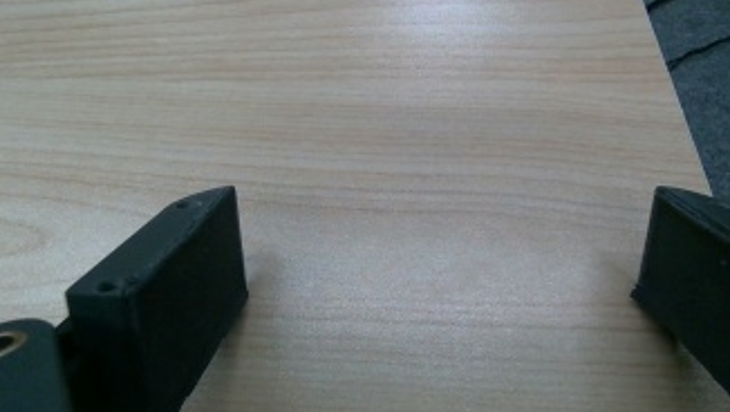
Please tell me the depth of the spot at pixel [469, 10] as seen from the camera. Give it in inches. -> 5.5 inches or so.
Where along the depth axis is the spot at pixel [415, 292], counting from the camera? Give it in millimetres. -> Roughly 101 millimetres.
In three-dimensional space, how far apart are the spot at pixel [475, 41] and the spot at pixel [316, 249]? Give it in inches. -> Somewhere around 3.0 inches.
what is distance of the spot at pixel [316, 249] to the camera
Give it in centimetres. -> 10.7 centimetres.
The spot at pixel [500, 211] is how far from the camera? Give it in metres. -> 0.108 metres from the camera.
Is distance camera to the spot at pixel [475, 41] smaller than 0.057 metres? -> no
